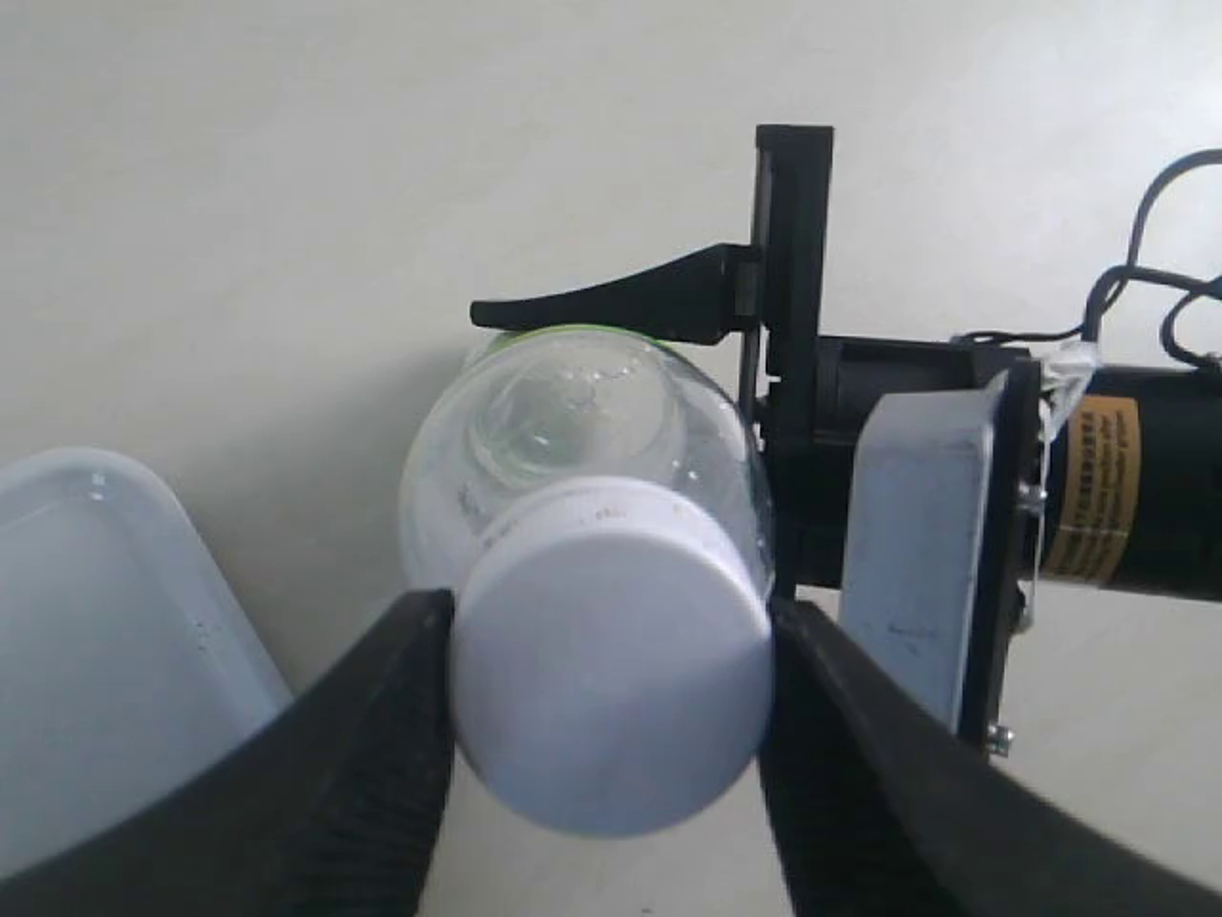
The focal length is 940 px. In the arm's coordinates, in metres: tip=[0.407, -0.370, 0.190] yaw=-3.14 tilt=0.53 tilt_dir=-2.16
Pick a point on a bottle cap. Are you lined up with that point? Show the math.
Bottle cap: at (611, 660)
Spot straight below the gripper: (419, 555)
Error right in the image: about -0.007 m (measured parallel to the ground, though from here the point appears right of the landing spot)
Error up in the image: about 0.004 m
Image right, in the arm's axes = (cos(yaw), sin(yaw)) = (cos(-3.14), sin(-3.14)) = (-1.000, -0.002)
Image up, in the arm's axes = (-sin(yaw), cos(yaw)) = (0.002, -1.000)
Move = error right * image right + error up * image up = -0.007 * (-1.000, -0.002) + 0.004 * (0.002, -1.000) = (0.007, -0.004) m
New position = tip + move = (0.407, -0.370) + (0.007, -0.004) = (0.414, -0.374) m
Distance to move = sqrt(0.007^2 + (-0.004)^2) = 0.008 m
Lined up (within 0.02 m)? 0.008 < 0.02, so yes
